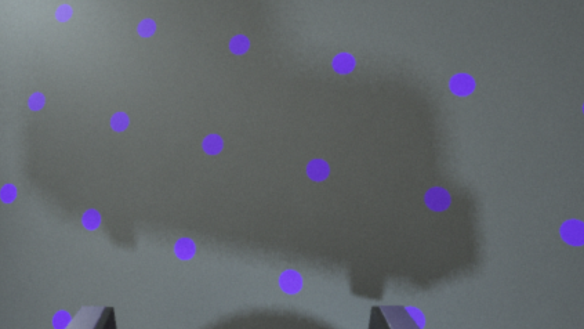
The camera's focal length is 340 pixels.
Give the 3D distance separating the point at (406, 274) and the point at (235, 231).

6.2 cm

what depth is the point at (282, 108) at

13.3 cm

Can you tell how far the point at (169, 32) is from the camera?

13.7 cm

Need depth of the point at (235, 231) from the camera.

12.9 cm

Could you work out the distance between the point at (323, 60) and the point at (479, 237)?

8.2 cm

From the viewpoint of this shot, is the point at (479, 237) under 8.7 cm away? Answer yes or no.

no

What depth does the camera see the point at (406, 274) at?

12.6 cm

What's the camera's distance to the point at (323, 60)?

13.4 cm

